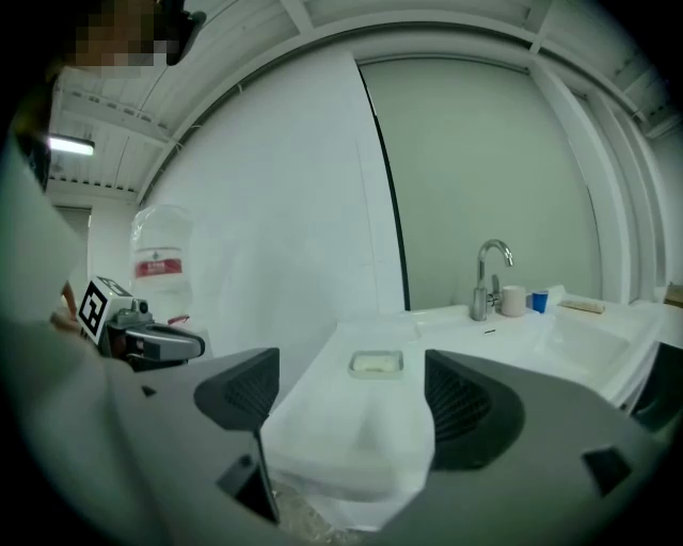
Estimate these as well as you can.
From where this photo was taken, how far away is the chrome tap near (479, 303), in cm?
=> Depth: 44.2cm.
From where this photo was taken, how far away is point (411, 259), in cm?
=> Depth: 69.6cm.
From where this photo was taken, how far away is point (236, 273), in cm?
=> Depth: 78.5cm.
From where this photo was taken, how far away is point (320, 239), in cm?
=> Depth: 63.9cm.
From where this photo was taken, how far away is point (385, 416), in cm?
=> Depth: 20.4cm.
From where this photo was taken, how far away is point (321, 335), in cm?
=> Depth: 65.5cm.
